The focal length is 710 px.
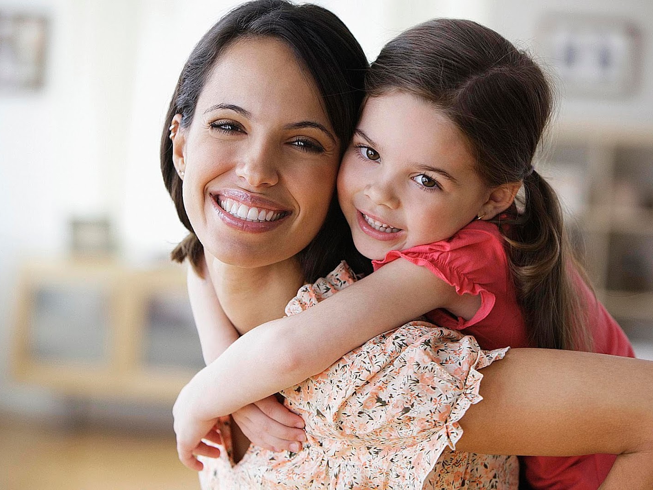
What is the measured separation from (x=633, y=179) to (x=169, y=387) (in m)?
3.25

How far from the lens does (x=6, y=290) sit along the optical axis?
4.90m

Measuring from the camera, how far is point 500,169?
102cm

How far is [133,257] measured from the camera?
4.70 meters

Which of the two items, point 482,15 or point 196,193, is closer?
point 196,193

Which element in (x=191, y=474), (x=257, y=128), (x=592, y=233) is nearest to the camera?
(x=257, y=128)

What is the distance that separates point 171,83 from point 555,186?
2598 millimetres

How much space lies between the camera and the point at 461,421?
33.9 inches

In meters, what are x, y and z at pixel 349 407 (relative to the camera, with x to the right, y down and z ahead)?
(0.03, 0.20, 0.88)

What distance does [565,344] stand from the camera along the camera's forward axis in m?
1.07

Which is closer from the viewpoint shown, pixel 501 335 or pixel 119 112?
pixel 501 335

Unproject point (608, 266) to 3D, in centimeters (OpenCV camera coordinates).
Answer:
(186, 14, 467)

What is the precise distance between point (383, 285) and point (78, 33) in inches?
172

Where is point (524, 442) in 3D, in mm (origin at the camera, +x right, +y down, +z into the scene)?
(242, 242, 868)

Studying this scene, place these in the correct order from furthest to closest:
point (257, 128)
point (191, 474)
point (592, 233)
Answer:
point (592, 233) → point (191, 474) → point (257, 128)

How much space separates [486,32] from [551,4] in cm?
434

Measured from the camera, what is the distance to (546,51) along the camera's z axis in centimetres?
484

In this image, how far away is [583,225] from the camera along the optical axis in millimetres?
4353

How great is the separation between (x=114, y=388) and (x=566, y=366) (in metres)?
3.80

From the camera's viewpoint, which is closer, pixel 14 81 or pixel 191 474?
pixel 191 474

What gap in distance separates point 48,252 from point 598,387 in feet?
14.6

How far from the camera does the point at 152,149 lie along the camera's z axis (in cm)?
476

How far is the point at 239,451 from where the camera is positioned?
1.16 meters
